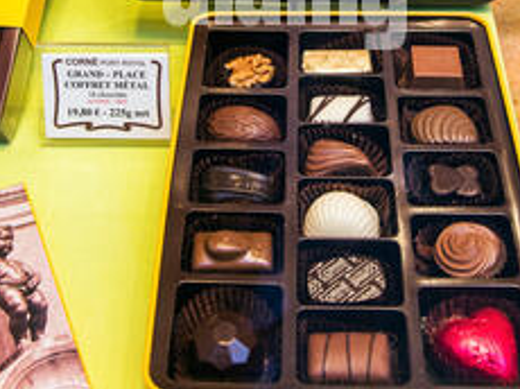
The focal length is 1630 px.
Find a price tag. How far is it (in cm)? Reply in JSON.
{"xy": [107, 96], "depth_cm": 73.4}
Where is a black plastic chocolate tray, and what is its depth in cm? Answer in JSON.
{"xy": [383, 193], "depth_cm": 70.8}
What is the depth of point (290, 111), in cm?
73.5
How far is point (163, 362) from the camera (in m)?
0.631
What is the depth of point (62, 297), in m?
0.678
